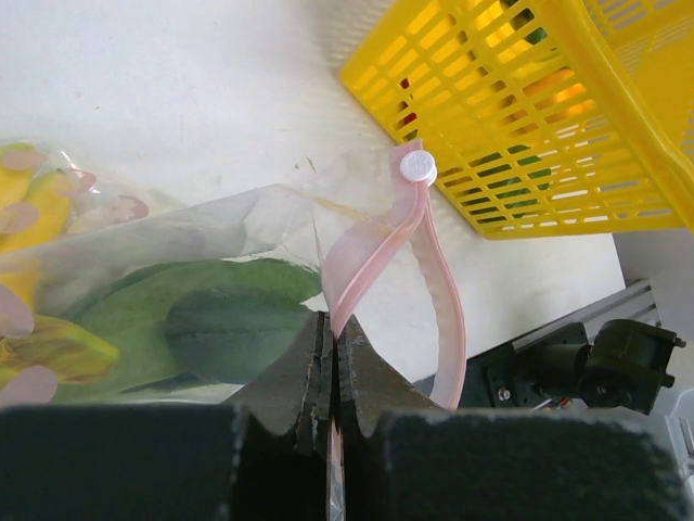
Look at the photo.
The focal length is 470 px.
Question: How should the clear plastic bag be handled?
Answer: Gently, so it doesn't tear.

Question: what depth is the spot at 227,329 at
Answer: The spot at 227,329 sits about 11.3 inches away.

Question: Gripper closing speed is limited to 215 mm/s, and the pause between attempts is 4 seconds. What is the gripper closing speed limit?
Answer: The gripper closing speed limit is 215 mm/s.

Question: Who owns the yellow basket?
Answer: Can't tell from the photo.

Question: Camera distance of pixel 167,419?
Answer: The camera is 1.3 inches from pixel 167,419.

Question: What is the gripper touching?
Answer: The pink-edged opening of a clear bag.

